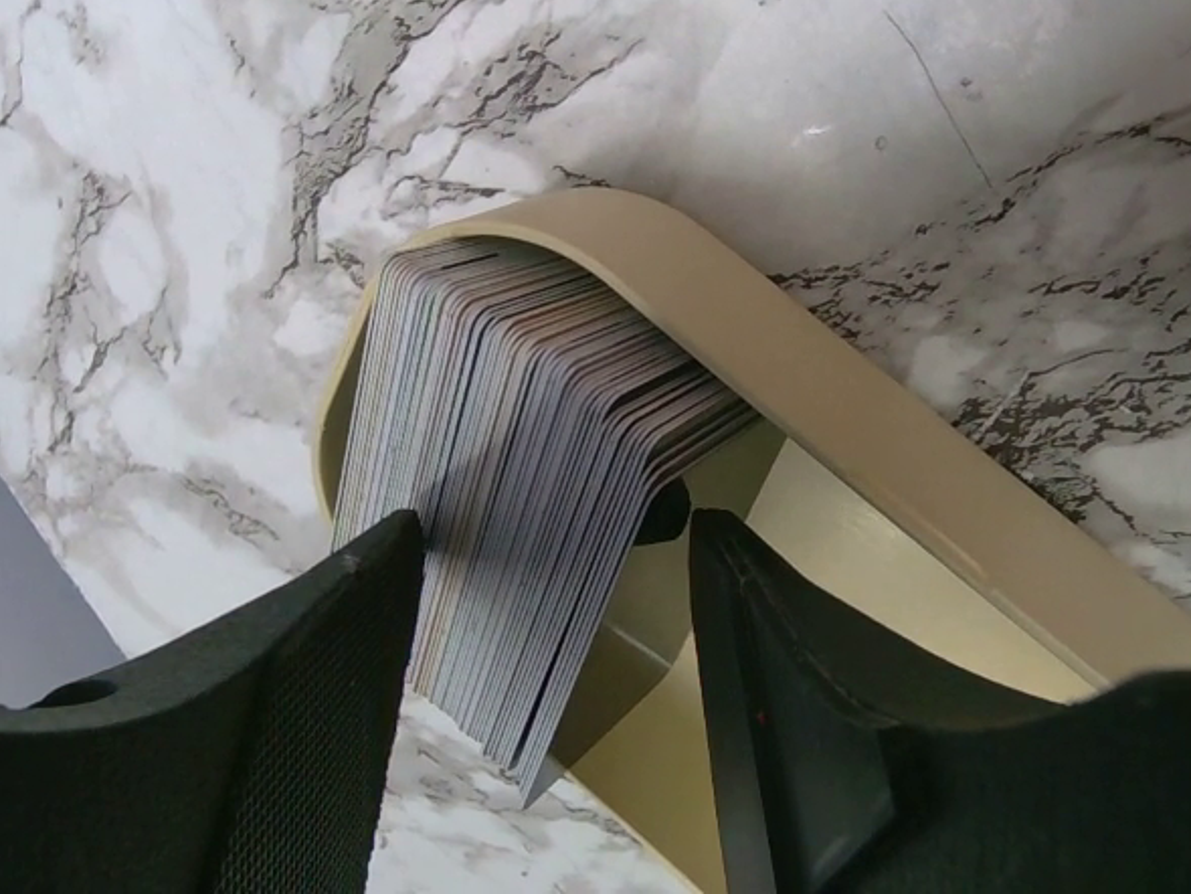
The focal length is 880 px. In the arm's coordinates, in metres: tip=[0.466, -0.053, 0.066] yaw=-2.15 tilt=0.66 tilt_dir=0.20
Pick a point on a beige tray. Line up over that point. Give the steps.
Beige tray: at (866, 409)
Spot straight below the gripper: (555, 528)
Offset right in the picture ≈ 0.043 m
Offset up in the picture ≈ 0.021 m
Picture right, in the arm's axes = (cos(yaw), sin(yaw)) = (cos(-2.15), sin(-2.15)) = (-0.547, -0.837)
Picture up, in the arm's axes = (-sin(yaw), cos(yaw)) = (0.837, -0.547)
Move = offset right * picture right + offset up * picture up = 0.043 * (-0.547, -0.837) + 0.021 * (0.837, -0.547) = (-0.006, -0.047) m
Goal = tip + move = (0.466, -0.053) + (-0.006, -0.047) = (0.460, -0.100) m
Length of the move = sqrt((-0.006)^2 + (-0.047)^2) = 0.047 m
Already lined up (within 0.02 m)? 0.047 >= 0.02, so no
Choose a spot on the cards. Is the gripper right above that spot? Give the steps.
Cards: at (522, 389)
Spot straight below the gripper: (555, 528)
Offset right in the picture ≈ 0.000 m
Offset up in the picture ≈ 0.029 m
Picture right, in the arm's axes = (cos(yaw), sin(yaw)) = (cos(-2.15), sin(-2.15)) = (-0.547, -0.837)
Picture up, in the arm's axes = (-sin(yaw), cos(yaw)) = (0.837, -0.547)
Move = offset right * picture right + offset up * picture up = 0.000 * (-0.547, -0.837) + 0.029 * (0.837, -0.547) = (0.024, -0.016) m
Goal = tip + move = (0.466, -0.053) + (0.024, -0.016) = (0.490, -0.069) m
Length of the move = sqrt(0.024^2 + (-0.016)^2) = 0.029 m
Lined up (within 0.02 m)? 0.029 >= 0.02, so no
